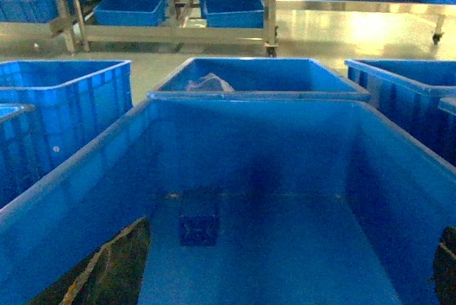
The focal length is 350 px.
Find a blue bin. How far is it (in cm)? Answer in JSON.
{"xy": [315, 79], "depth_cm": 87.9}
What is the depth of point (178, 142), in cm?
52.5
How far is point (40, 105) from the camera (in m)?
0.56
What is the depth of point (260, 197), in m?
0.55
